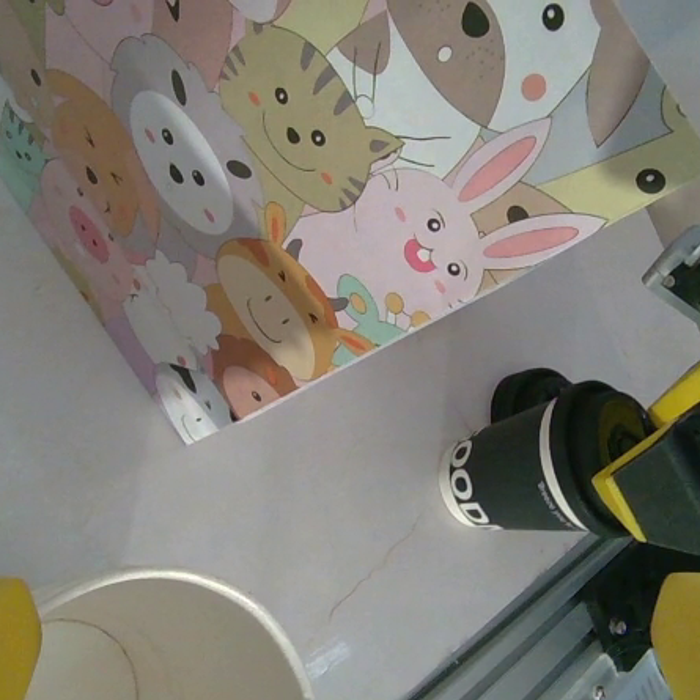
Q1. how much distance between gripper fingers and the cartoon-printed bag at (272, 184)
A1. About 12.9 centimetres

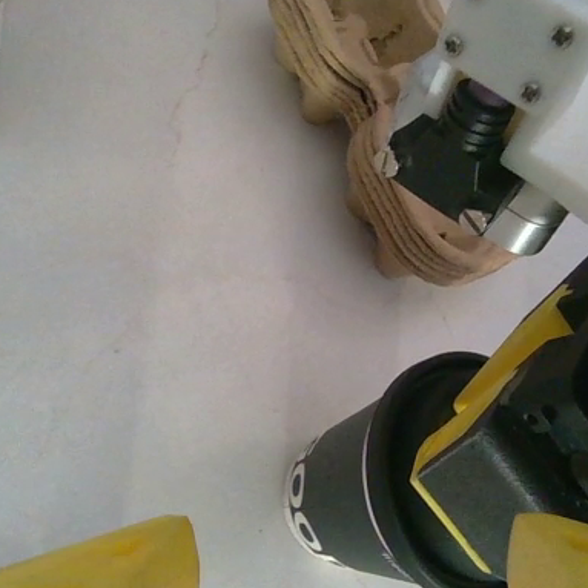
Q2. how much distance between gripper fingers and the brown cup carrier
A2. About 37.0 centimetres

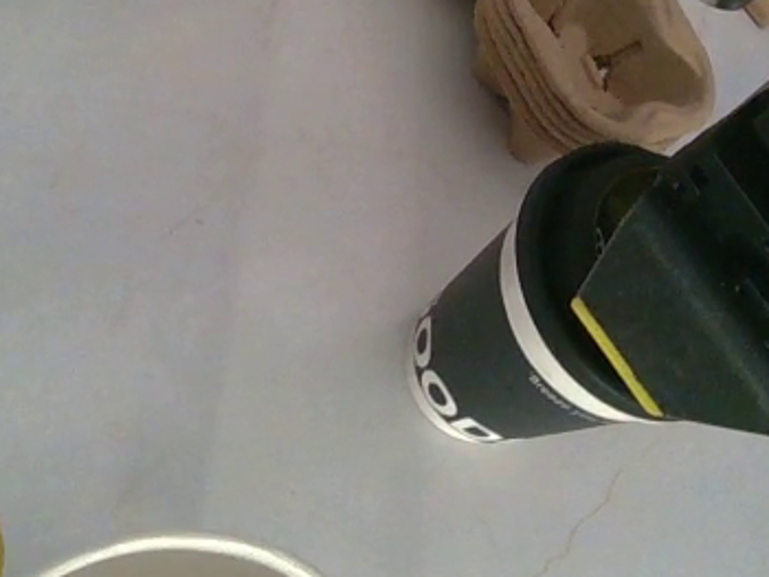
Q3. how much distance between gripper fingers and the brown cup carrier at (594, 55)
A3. About 37.3 centimetres

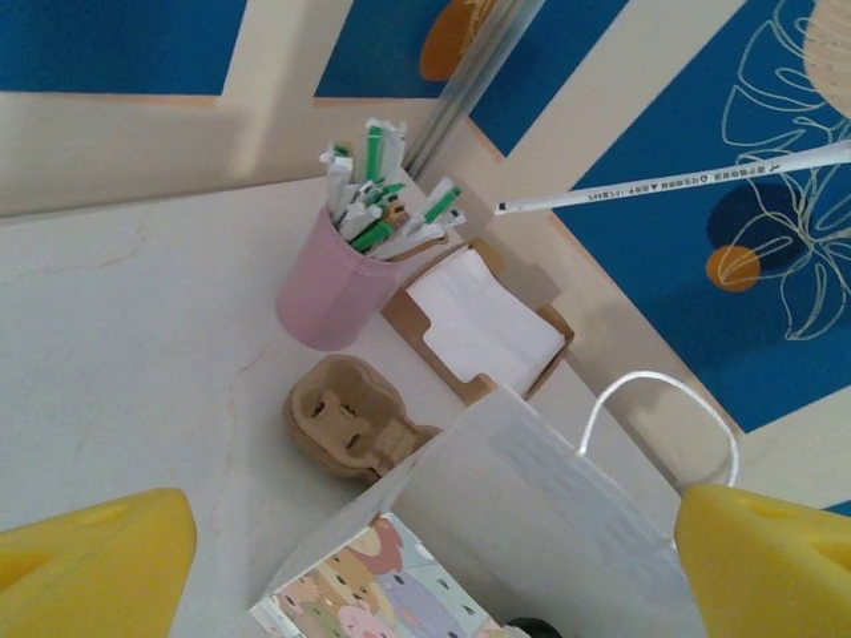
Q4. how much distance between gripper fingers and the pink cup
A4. About 43.6 centimetres

